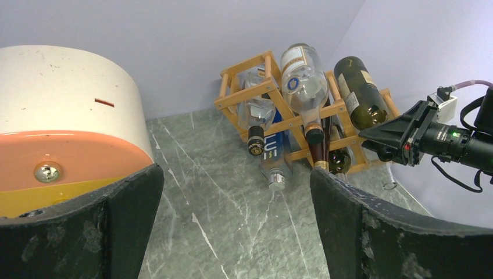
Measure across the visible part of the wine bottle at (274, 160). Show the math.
True span ≈ 6.0 cm
Endpoints: (259, 162), (287, 160)
Apparent span = sqrt((287 - 259)^2 + (162 - 160)^2) = 28 px
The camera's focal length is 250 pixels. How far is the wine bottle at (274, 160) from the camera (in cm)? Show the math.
Distance = focal length * true span / apparent span = 250 * 6.0 / 28 = 53.6 cm
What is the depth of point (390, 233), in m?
0.067
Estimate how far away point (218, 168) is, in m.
0.591
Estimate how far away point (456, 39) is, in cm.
61.4
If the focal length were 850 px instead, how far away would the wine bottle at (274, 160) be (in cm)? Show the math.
Distance = focal length * true span / apparent span = 850 * 6.0 / 28 = 182.1 cm
